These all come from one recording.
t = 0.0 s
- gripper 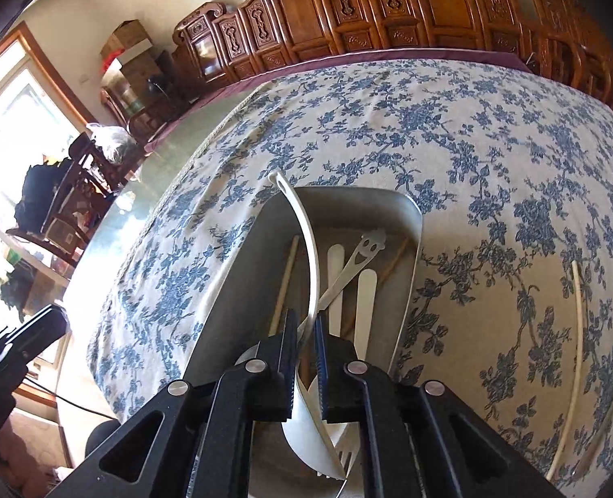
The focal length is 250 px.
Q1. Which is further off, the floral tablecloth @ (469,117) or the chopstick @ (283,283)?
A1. floral tablecloth

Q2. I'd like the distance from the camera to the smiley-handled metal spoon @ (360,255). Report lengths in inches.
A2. 7.4

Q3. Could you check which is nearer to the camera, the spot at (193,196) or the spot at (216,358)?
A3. spot at (216,358)

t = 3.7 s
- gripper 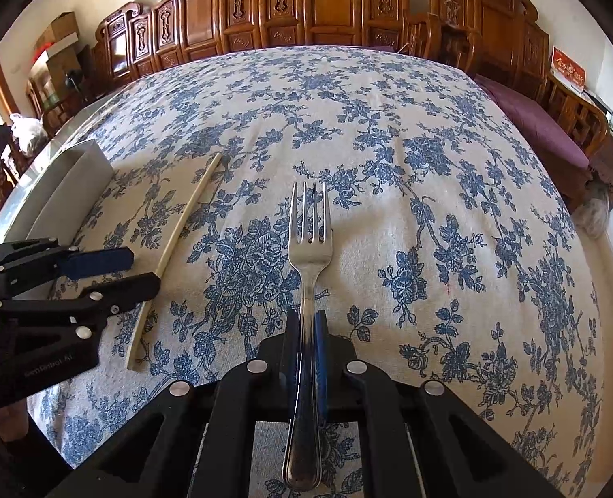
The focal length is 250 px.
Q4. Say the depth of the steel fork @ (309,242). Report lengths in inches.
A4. 6.1

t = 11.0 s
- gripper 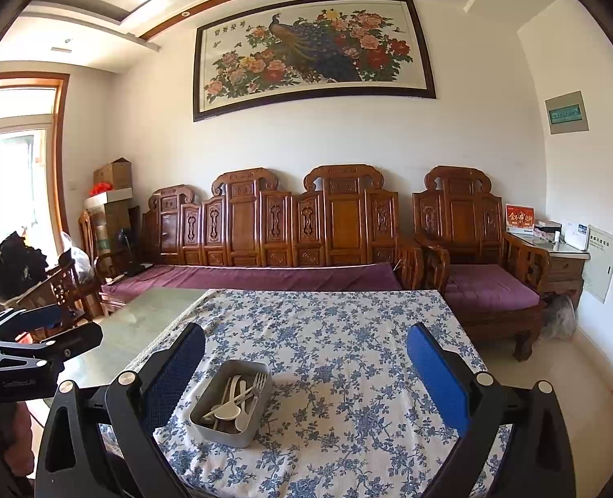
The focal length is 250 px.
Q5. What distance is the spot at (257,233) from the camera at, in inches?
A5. 67.3

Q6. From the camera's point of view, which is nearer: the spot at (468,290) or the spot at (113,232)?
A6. spot at (468,290)

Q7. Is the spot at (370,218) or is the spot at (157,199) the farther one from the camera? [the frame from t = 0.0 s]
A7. spot at (157,199)

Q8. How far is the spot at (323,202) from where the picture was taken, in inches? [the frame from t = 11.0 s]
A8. 63.6

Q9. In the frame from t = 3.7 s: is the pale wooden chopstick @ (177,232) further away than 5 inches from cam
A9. Yes.

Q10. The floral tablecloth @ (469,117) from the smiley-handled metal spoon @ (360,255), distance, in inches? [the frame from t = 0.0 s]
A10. 10.4

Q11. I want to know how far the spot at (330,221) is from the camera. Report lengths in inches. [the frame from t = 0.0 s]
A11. 8.3

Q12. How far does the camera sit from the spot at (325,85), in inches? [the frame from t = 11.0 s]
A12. 57.0

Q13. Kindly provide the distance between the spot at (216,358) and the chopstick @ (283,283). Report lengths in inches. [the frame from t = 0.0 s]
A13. 3.3

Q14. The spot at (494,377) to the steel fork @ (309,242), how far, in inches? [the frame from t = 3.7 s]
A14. 5.7

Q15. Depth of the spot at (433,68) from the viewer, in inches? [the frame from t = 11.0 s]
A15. 49.9

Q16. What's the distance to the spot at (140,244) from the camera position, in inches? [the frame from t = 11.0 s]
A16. 74.6

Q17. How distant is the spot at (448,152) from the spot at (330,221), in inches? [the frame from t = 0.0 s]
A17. 6.3

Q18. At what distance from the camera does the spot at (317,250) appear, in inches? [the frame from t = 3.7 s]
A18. 5.9

